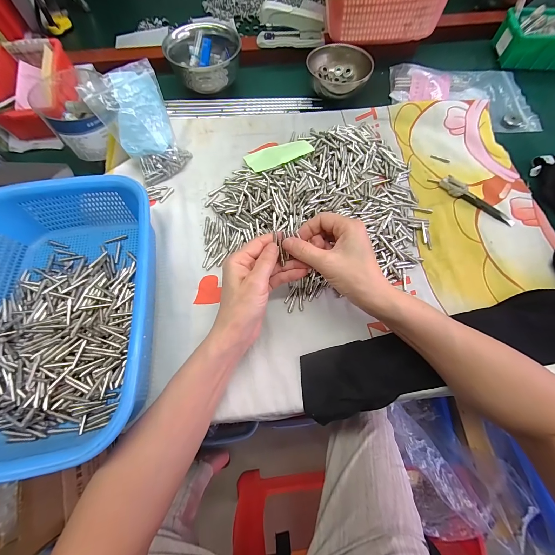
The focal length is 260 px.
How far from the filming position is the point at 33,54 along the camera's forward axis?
419 mm

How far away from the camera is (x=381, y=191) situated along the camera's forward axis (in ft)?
1.230

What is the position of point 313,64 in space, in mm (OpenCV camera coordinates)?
(61, -364, 441)

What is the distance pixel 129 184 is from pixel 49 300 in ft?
0.519

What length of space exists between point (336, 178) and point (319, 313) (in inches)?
8.11

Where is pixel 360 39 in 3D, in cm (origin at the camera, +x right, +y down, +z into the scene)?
(13.9, -40.0, 43.4)

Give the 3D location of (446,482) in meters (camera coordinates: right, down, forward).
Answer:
(0.393, 0.477, 0.602)

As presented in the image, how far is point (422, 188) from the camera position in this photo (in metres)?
0.381

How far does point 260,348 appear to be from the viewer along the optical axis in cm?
29.3

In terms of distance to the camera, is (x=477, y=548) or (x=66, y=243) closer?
(x=66, y=243)

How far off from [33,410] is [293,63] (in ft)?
2.144

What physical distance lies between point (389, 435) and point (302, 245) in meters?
0.462

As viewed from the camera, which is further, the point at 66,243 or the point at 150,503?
the point at 66,243

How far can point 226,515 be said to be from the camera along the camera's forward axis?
803 millimetres

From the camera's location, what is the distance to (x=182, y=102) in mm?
449

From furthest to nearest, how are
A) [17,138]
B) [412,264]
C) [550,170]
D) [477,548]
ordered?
1. [477,548]
2. [17,138]
3. [550,170]
4. [412,264]

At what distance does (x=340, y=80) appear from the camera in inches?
17.95

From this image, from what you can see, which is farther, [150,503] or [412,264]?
[412,264]

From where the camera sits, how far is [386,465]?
1.492 feet

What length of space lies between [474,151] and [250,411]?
0.496 metres

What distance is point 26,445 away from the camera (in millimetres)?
252

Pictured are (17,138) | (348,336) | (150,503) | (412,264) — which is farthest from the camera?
(17,138)

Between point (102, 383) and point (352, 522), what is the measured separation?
0.429 m
